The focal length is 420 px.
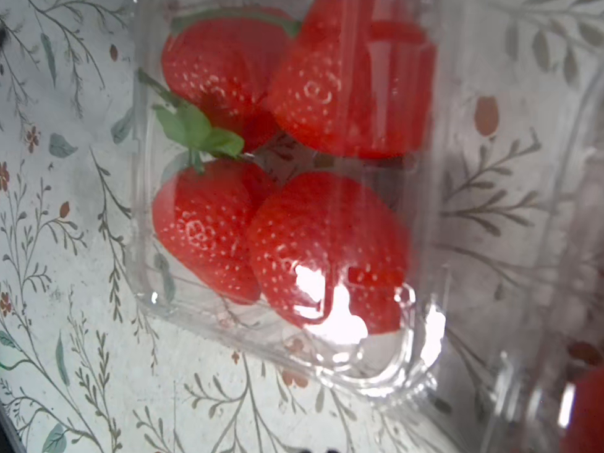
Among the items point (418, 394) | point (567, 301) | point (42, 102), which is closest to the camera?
point (567, 301)

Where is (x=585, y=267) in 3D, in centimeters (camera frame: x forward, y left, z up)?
(9.2, -6.5, -0.9)

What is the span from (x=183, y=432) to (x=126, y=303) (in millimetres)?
62

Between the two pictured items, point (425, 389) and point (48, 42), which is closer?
point (425, 389)

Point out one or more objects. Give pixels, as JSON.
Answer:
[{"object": "container", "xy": [287, 149]}]

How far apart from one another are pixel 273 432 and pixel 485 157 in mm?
110

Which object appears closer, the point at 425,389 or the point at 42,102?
the point at 425,389

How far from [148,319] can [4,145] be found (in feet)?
0.570

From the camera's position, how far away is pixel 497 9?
0.341ft

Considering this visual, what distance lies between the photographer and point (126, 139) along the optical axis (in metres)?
0.199

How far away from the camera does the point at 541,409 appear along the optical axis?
9.7 cm

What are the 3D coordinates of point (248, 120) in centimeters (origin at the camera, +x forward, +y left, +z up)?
(11.4, 1.4, 2.6)

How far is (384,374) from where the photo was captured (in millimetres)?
121

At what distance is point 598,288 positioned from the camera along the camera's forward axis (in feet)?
0.298

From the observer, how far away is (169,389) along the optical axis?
181 millimetres

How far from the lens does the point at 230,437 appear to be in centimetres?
15.9

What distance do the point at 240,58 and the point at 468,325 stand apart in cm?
8.7

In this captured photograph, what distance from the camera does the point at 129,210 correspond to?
19.7cm
